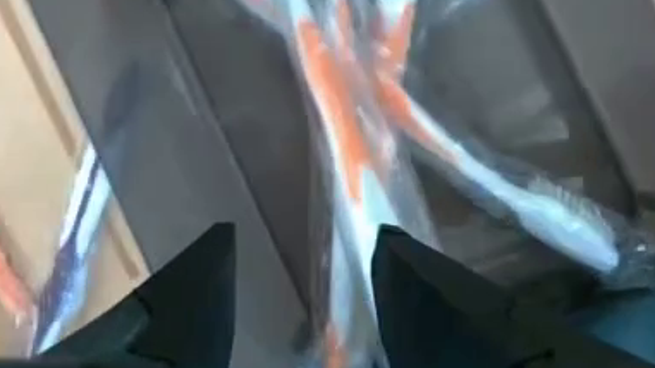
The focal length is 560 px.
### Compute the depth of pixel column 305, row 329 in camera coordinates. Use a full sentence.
Pixel column 305, row 329 appears at a camera distance of 21.9 centimeters.

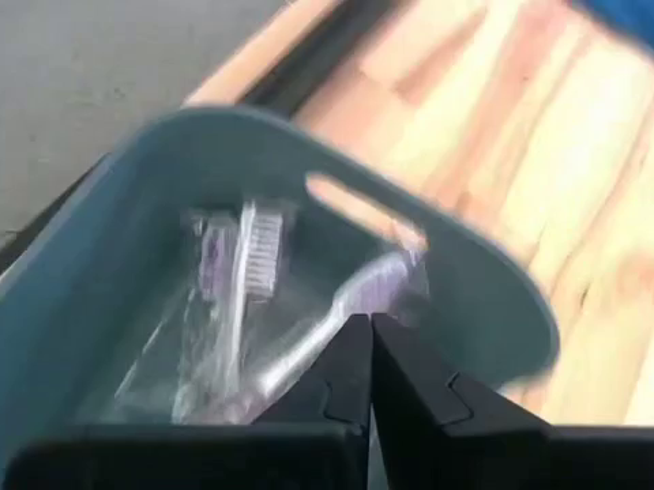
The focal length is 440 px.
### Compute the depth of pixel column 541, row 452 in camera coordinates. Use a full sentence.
Pixel column 541, row 452 appears at a camera distance of 3.5 centimeters.

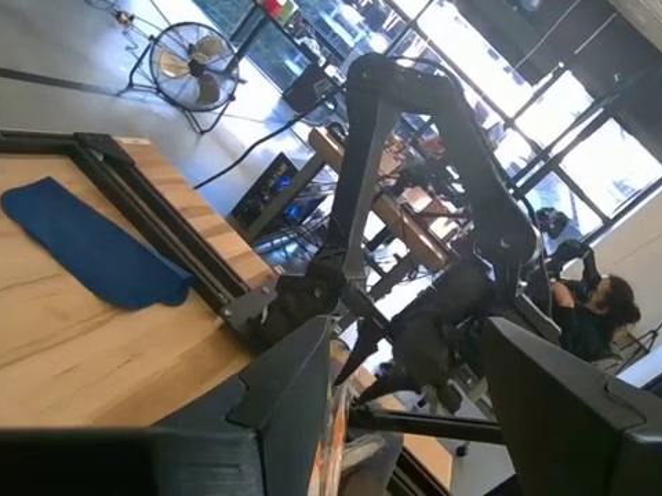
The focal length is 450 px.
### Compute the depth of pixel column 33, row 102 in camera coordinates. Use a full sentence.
Pixel column 33, row 102 appears at a camera distance of 215.0 centimeters.

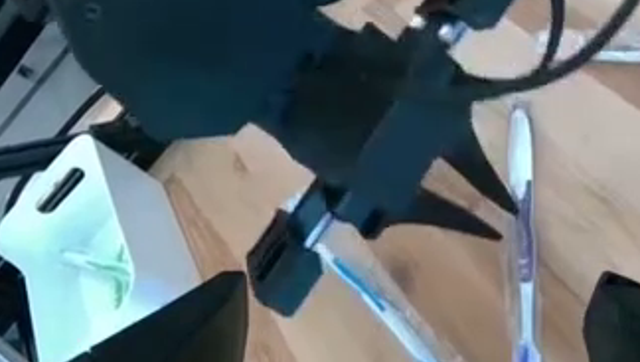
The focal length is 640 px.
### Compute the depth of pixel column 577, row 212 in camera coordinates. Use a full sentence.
Pixel column 577, row 212 appears at a camera distance of 35.2 centimeters.

